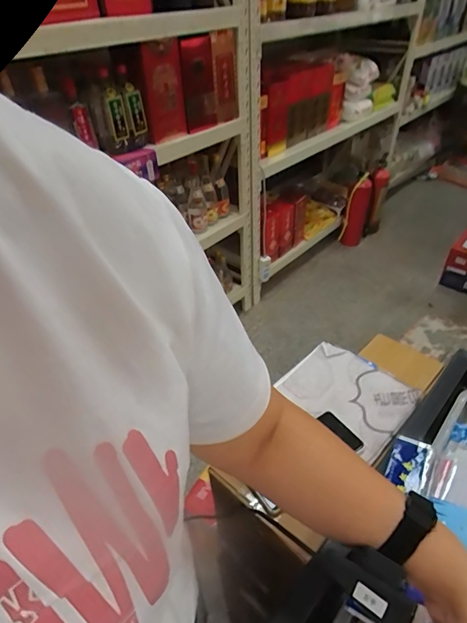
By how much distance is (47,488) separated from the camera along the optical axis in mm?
163

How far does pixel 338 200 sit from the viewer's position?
2.426m

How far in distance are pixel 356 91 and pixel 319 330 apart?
114.4cm

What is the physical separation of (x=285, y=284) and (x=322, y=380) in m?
1.451

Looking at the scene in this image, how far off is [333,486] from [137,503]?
0.684 feet

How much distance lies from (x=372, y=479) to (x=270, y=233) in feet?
5.337

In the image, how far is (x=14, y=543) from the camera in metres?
0.152

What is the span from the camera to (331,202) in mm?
2481

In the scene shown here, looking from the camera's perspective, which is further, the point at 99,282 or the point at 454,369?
the point at 454,369

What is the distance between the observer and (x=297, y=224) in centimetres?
202.3

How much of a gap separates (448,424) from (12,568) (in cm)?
54.5

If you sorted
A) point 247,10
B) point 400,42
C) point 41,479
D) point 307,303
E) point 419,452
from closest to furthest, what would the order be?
point 41,479
point 419,452
point 247,10
point 307,303
point 400,42

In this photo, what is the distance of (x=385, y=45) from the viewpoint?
231.7 cm

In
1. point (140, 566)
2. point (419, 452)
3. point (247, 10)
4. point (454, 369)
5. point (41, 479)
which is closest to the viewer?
point (41, 479)

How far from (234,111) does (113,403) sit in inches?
53.91

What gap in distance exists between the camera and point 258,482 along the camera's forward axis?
356mm

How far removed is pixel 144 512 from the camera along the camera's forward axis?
185 millimetres

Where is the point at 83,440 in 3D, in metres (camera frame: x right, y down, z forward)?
(-0.064, 0.055, 0.171)

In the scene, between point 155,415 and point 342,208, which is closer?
point 155,415

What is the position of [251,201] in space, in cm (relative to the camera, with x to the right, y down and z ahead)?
(7.3, -45.5, 164.0)

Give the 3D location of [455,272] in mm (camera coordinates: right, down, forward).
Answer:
(1195, -210, 2141)

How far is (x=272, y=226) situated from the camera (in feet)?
6.133

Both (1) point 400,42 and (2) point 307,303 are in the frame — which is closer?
(2) point 307,303
